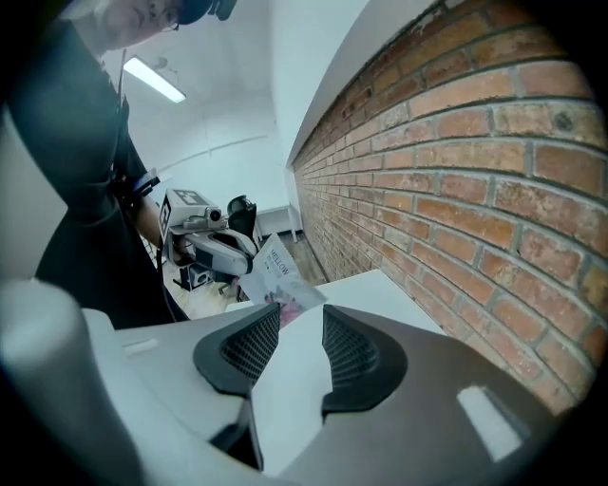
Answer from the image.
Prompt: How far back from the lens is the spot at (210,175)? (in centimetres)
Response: 256.8 centimetres.

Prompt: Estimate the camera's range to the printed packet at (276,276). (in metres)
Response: 0.151 metres.

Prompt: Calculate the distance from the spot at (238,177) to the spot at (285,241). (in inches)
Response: 64.4 inches.

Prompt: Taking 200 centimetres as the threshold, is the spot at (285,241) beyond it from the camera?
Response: Yep.

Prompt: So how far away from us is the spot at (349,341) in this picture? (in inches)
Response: 2.8 inches.

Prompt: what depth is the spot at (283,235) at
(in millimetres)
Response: 3223 millimetres.

